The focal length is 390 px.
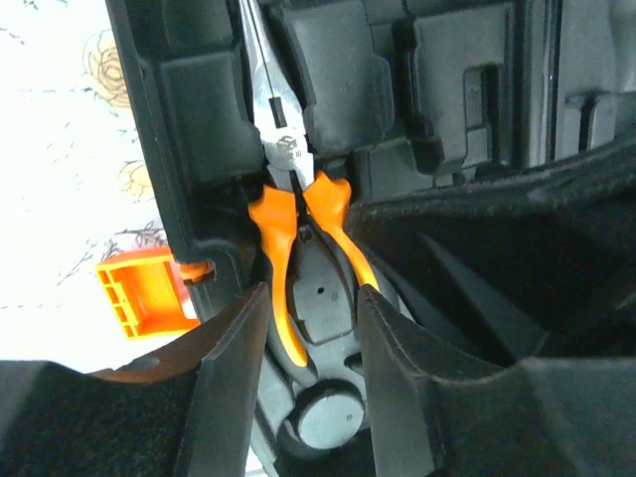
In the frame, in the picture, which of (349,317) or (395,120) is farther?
(349,317)

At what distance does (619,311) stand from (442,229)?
0.045 meters

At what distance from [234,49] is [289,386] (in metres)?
0.138

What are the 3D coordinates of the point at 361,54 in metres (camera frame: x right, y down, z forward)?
(0.013, -0.063, 0.127)

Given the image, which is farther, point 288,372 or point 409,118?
point 288,372

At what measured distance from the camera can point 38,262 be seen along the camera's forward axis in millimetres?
148

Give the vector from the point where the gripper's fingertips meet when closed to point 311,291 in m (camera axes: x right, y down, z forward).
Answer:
(0.000, 0.001, 0.009)

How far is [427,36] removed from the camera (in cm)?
13.0

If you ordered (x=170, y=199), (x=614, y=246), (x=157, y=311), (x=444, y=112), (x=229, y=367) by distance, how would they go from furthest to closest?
(x=157, y=311) → (x=444, y=112) → (x=170, y=199) → (x=229, y=367) → (x=614, y=246)

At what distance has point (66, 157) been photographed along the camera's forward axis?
13.9 centimetres

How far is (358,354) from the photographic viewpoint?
0.593 feet

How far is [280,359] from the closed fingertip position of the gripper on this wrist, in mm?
38

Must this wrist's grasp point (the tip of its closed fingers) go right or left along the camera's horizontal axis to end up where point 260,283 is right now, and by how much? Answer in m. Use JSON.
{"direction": "left", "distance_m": 0.018}

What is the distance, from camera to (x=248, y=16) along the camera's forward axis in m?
0.118

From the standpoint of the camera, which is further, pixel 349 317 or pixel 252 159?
pixel 349 317

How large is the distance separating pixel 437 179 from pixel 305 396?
113 millimetres

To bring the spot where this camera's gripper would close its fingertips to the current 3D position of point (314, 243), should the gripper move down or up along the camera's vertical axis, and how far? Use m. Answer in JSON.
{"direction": "up", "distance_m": 0.018}

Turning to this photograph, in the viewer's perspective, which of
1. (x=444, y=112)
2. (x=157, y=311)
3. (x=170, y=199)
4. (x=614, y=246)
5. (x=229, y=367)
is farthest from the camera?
(x=157, y=311)

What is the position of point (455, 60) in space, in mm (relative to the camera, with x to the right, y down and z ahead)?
(48, -65, 136)

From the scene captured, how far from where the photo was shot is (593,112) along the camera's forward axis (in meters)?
0.152

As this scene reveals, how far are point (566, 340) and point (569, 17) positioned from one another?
126mm

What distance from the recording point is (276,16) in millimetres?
119

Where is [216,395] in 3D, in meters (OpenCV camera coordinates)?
(-0.022, 0.032, 0.082)

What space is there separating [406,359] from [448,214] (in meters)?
0.041

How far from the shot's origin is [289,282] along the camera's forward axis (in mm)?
153

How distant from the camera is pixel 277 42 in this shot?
122 millimetres

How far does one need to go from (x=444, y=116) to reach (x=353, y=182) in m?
0.041
